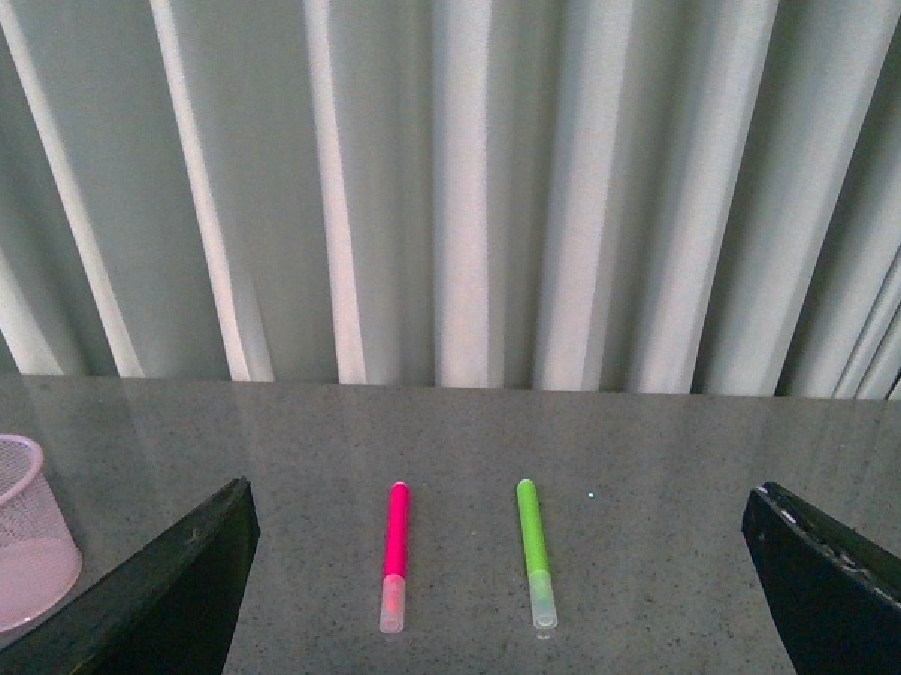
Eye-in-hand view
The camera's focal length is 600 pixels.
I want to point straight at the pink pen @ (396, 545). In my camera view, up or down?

down

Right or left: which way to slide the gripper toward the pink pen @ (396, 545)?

left

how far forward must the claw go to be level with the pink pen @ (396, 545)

around 23.6 cm

